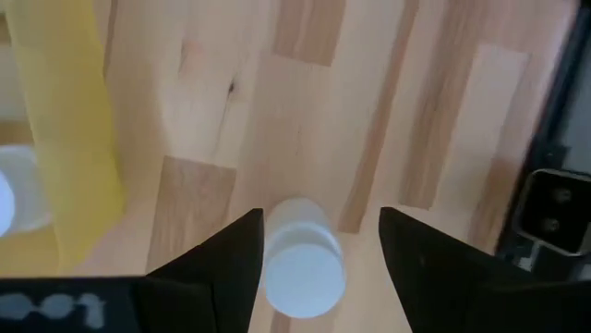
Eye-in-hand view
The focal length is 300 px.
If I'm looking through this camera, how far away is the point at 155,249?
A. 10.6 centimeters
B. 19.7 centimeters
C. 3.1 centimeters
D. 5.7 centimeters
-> B. 19.7 centimeters
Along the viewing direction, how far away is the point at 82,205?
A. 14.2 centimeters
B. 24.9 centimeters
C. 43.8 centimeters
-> A. 14.2 centimeters
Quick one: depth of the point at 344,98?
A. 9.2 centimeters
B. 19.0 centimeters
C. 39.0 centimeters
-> B. 19.0 centimeters
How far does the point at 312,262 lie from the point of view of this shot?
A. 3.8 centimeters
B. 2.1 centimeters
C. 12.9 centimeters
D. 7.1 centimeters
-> C. 12.9 centimeters
